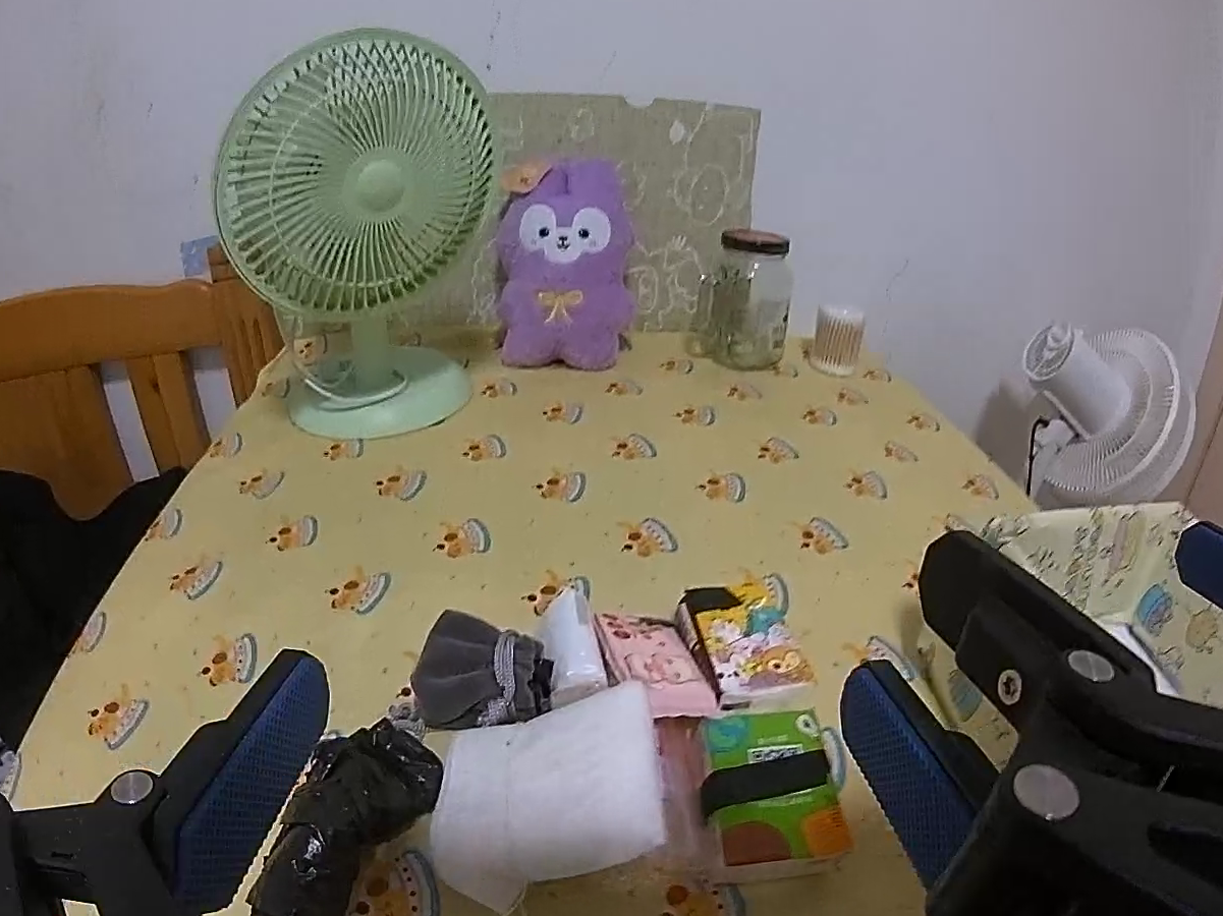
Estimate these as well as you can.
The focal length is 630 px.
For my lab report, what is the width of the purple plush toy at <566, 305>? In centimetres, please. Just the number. 12.1
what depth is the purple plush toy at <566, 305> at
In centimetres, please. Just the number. 60.0
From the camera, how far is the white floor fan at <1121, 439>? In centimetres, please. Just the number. 60.1
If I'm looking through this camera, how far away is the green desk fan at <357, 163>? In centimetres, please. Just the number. 36.0
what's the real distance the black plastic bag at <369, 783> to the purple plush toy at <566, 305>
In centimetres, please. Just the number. 48.5
